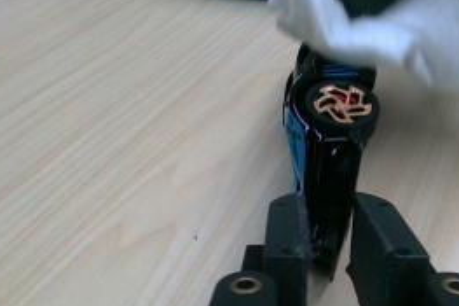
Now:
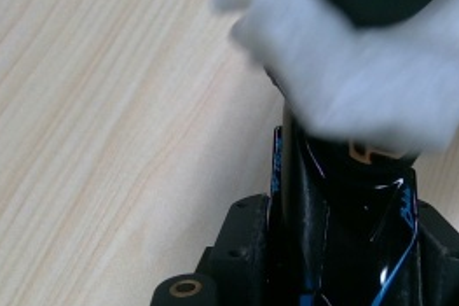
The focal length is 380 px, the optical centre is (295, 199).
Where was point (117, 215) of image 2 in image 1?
[157, 157]
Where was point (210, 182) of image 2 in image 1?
[234, 141]
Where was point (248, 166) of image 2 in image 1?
[265, 134]
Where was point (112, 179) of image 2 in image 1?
[158, 136]
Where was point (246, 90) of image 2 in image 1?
[269, 94]
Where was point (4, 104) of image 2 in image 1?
[84, 91]
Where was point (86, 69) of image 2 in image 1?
[152, 77]
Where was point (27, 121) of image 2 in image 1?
[99, 101]
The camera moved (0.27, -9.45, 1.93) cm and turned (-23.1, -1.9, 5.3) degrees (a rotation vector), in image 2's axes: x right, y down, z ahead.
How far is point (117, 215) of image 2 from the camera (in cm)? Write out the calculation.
Same point in image 1: (157, 157)
Lens distortion: small
With the camera's turn undone = (157, 157) rotated by (23.1, 1.9, -5.3) degrees = (143, 2)
Shift in y = 2 - 215 = -213 px
Pixels from centre = 2 - 199 = -197 px
Depth = (focal length * move down - pixels from centre * move ahead) / shift = (380 * (-9.45) - (-197) * 1.93) / (-213) = (-3591 - (-380.21)) / (-213) = -3210.79 / (-213) = 15.1 cm
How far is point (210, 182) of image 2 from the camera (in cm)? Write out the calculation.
Same point in image 1: (234, 141)
Lens distortion: small
With the camera's turn undone = (234, 141) rotated by (23.1, 1.9, -5.3) degrees = (225, -28)
Shift in y = -28 - 182 = -210 px
Pixels from centre = -28 - 199 = -227 px
Depth = (focal length * move down - pixels from centre * move ahead) / shift = (380 * (-9.45) - (-227) * 1.93) / (-210) = (-3591 - (-438.11)) / (-210) = -3152.89 / (-210) = 15.0 cm
